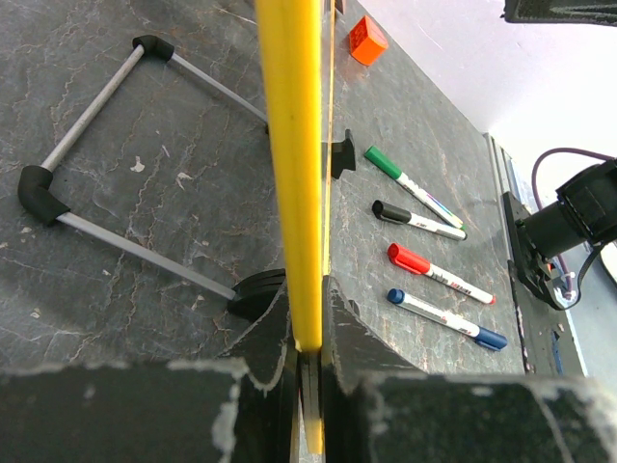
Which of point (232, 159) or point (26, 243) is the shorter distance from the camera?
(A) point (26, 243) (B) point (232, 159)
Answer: (A) point (26, 243)
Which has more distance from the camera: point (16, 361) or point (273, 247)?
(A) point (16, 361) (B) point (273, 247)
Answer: (B) point (273, 247)
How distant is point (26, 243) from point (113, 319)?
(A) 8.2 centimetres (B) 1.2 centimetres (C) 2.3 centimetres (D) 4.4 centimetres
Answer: (D) 4.4 centimetres
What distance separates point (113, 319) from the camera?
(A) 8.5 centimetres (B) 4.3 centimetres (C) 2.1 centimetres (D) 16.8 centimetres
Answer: (D) 16.8 centimetres
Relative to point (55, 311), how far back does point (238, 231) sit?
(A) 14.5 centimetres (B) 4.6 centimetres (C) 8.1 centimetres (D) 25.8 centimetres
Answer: (C) 8.1 centimetres
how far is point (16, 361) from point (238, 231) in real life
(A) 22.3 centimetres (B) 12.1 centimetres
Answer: (B) 12.1 centimetres
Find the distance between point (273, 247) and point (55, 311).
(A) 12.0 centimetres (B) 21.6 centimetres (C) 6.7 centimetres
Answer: (A) 12.0 centimetres
